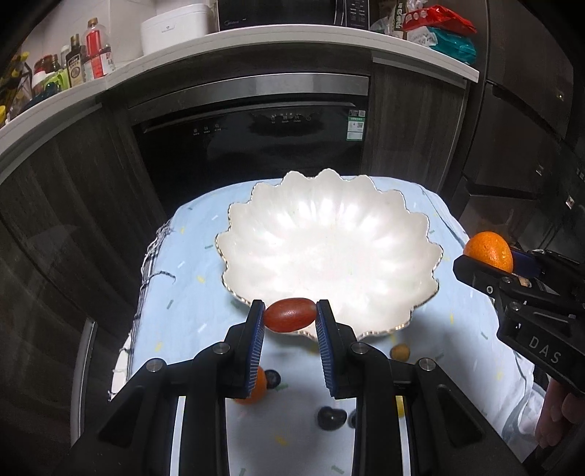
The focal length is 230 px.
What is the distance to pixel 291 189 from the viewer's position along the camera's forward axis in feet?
1.168

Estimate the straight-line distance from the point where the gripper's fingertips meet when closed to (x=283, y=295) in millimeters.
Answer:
144

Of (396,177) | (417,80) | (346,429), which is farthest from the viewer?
(396,177)

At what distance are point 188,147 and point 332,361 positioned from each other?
0.570 metres

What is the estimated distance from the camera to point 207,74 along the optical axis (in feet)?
1.142

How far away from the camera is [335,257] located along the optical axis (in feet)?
1.029

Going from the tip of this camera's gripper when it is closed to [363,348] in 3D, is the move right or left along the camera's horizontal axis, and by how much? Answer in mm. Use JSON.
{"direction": "right", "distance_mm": 27}

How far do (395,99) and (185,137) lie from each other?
52.9 centimetres

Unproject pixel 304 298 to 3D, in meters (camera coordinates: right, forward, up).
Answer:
(0.008, 0.121, -0.027)

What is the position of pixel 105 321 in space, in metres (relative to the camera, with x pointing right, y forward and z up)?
(-0.392, 0.340, -0.153)

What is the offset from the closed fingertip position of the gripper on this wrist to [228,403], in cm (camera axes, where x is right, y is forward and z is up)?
(-6.4, 6.1, -12.9)

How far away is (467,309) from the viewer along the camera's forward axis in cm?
23.9

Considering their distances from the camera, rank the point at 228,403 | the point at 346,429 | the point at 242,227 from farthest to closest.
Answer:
the point at 242,227
the point at 228,403
the point at 346,429

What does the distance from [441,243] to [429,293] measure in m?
0.178

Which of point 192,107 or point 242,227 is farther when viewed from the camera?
point 192,107

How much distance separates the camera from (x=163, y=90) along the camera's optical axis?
13.77 inches

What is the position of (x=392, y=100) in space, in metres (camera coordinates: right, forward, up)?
(0.257, 0.422, 0.371)

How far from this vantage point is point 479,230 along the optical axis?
2.070ft

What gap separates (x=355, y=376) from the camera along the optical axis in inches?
2.54

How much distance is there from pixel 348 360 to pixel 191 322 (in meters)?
0.242

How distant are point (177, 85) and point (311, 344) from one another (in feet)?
1.833

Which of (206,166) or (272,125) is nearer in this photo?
(272,125)

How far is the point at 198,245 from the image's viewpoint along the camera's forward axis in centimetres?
34.4

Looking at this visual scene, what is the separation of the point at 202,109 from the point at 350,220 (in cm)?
40.9

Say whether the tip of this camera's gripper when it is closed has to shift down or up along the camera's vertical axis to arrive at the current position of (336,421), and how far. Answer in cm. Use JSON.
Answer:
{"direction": "down", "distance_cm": 12.7}

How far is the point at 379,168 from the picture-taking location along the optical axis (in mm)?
578

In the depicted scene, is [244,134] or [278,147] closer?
[244,134]
